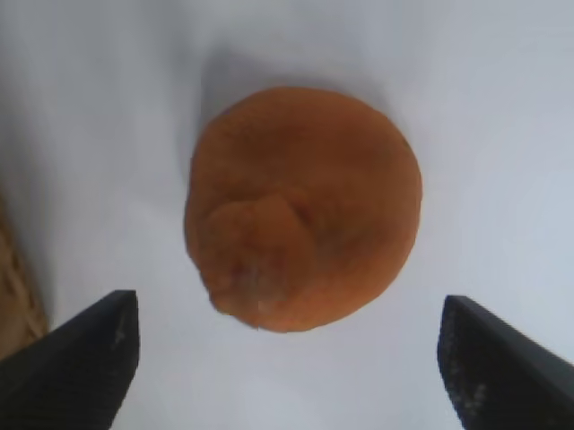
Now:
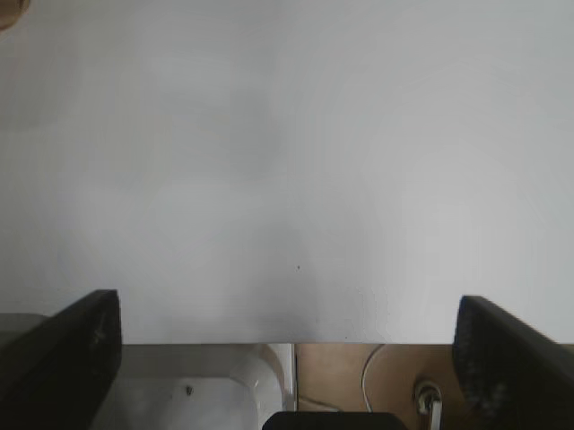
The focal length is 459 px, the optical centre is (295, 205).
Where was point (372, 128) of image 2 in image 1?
out of view
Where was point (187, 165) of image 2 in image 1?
out of view
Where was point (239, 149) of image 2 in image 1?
out of view
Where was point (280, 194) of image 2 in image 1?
out of view
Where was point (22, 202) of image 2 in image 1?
out of view
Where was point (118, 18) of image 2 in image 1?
[166, 372]
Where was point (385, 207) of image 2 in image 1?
out of view
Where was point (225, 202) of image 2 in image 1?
out of view
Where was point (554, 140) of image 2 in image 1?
out of view
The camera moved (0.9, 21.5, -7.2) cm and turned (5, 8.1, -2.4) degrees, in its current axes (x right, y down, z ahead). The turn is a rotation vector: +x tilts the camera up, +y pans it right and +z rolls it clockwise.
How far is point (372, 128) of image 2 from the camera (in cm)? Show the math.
Same point in image 1: out of view, so can't triangulate
Depth by eye: about 29.4 cm
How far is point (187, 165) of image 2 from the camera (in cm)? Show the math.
Same point in image 1: out of view, so can't triangulate
Depth by eye: about 30.5 cm
